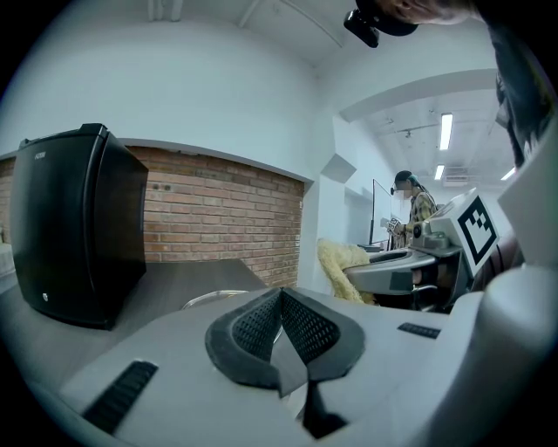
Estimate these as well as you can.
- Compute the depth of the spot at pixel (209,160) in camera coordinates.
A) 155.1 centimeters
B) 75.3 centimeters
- B
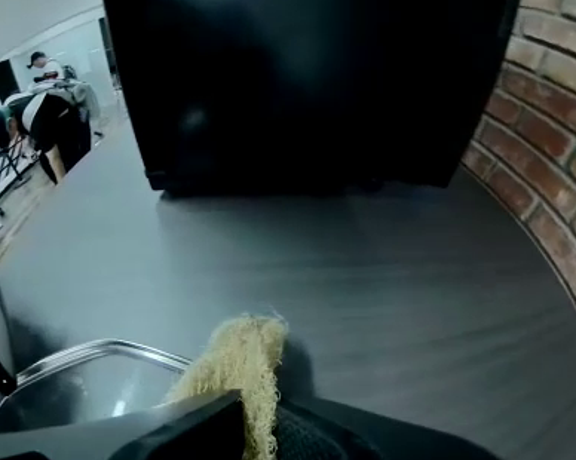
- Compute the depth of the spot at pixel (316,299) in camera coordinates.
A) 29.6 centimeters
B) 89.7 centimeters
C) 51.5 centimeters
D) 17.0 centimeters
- D
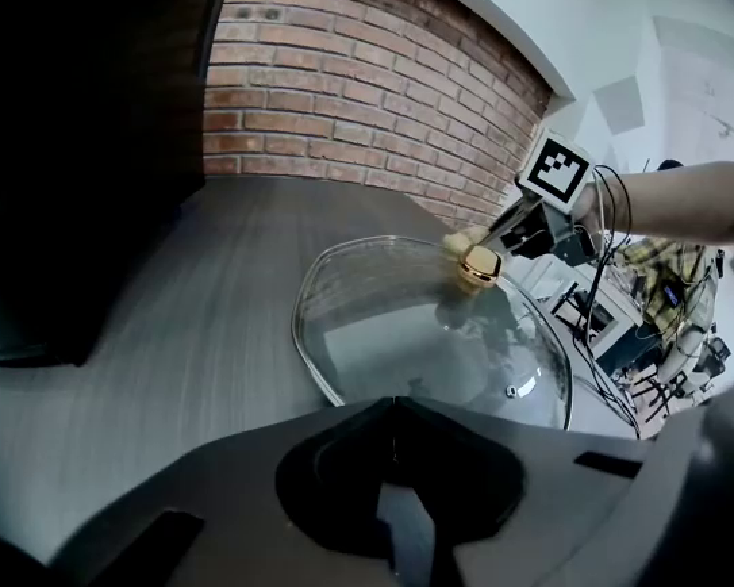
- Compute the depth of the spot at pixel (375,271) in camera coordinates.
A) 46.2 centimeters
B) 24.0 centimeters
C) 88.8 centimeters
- B
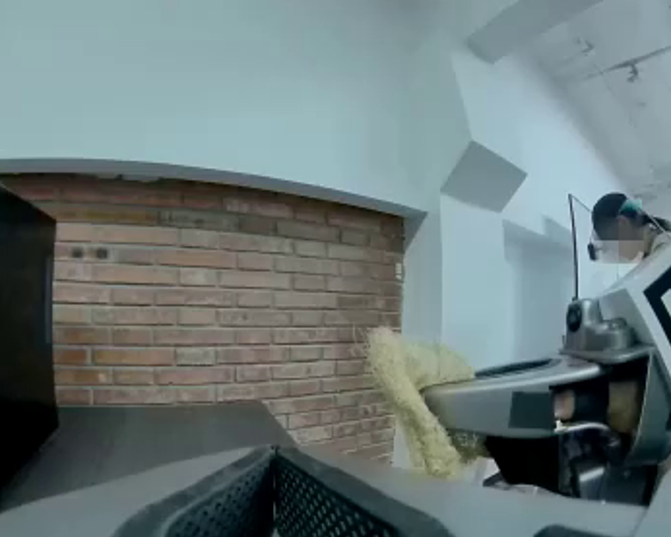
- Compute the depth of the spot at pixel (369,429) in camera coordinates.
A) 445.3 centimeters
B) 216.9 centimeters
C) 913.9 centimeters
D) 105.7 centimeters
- D
